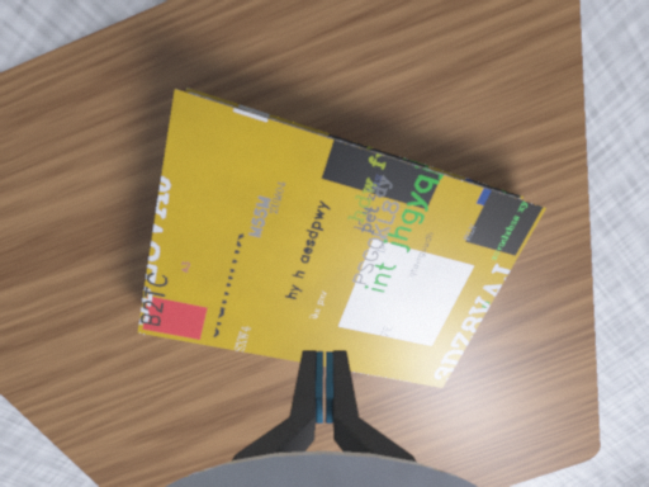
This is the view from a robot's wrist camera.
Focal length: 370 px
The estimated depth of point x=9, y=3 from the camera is 6.0 inches.
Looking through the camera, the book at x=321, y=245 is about 7.4 inches away.
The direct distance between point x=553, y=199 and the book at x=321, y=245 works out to 5.5 inches.
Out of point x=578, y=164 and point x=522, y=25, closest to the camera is point x=522, y=25.
